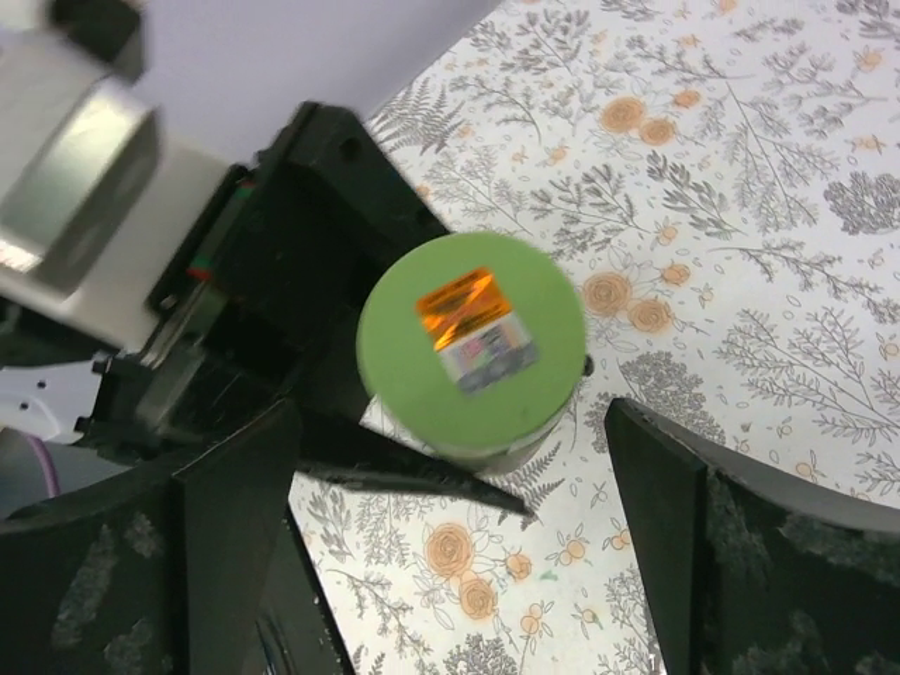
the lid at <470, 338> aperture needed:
4.8cm
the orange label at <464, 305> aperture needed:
1.2cm
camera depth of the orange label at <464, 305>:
12.1cm
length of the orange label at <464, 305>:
1.8cm
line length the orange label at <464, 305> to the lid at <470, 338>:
0.7cm
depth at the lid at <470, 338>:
11.8cm
